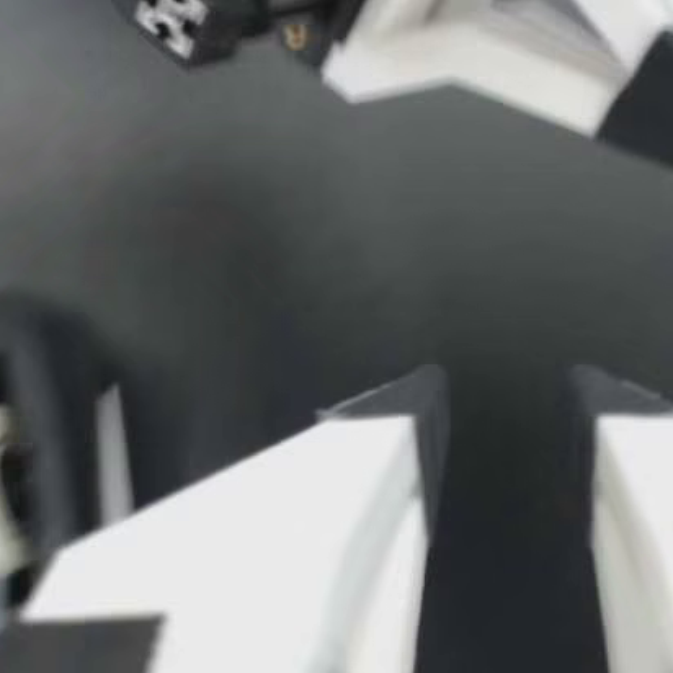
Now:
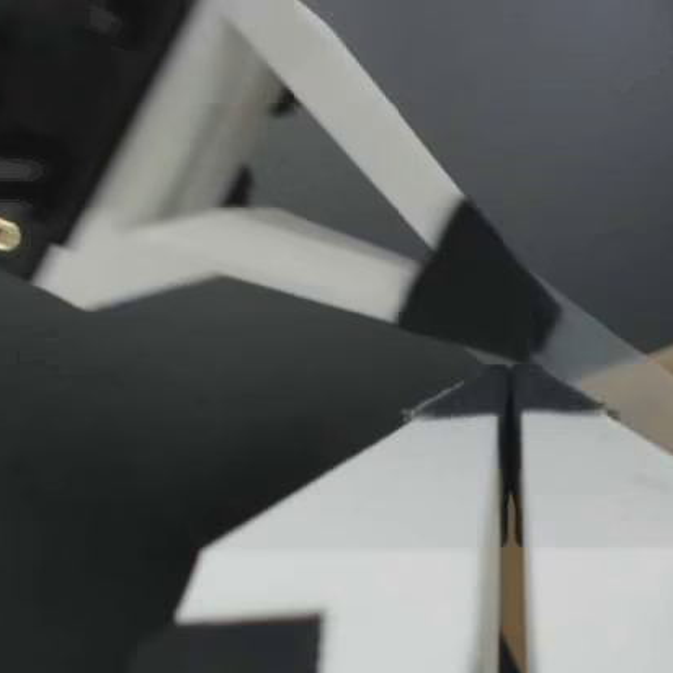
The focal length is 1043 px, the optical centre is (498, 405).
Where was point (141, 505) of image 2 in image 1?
[472, 325]
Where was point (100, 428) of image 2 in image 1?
[442, 263]
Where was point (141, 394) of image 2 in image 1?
[472, 240]
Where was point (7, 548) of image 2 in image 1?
[375, 345]
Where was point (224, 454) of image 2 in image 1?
[535, 293]
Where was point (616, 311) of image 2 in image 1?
out of view
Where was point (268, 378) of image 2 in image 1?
[570, 237]
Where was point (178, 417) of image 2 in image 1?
[501, 261]
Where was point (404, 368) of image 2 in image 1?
out of view
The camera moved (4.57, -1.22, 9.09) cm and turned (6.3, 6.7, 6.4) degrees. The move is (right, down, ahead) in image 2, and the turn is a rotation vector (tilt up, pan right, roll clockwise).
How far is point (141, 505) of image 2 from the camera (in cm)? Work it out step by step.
Same point in image 1: (472, 325)
Lens distortion: small
Without the rotation = (472, 325) rotated by (-6.3, -6.7, -6.4) degrees = (347, 450)
Shift in x = 347 - 141 = 206 px
Pixels from centre = 347 - 498 = -151 px
Depth = (focal length * move right - pixels from centre * move ahead) / shift = (1043 * 4.57 - (-151) * 9.09) / 206 = (4766.51 - (-1372.59)) / 206 = 6139.1 / 206 = 29.8 cm
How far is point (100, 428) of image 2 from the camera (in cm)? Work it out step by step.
Same point in image 1: (442, 263)
Lens distortion: small
Without the rotation = (442, 263) rotated by (-6.3, -6.7, -6.4) degrees = (310, 391)
Shift in x = 310 - 100 = 210 px
Pixels from centre = 310 - 498 = -188 px
Depth = (focal length * move right - pixels from centre * move ahead) / shift = (1043 * 4.57 - (-188) * 9.09) / 210 = (4766.51 - (-1708.92)) / 210 = 6475.43 / 210 = 30.8 cm
